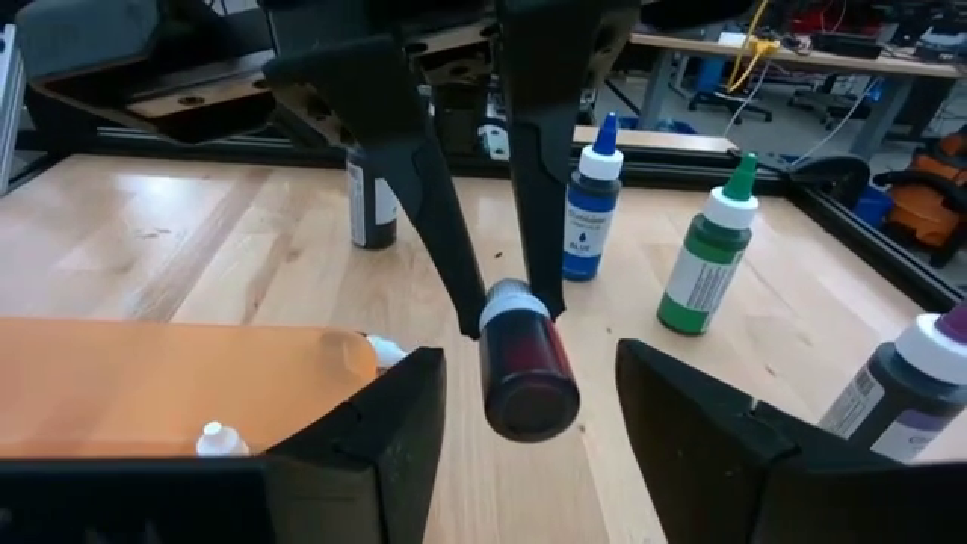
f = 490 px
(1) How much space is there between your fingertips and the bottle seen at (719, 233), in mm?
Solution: 212 mm
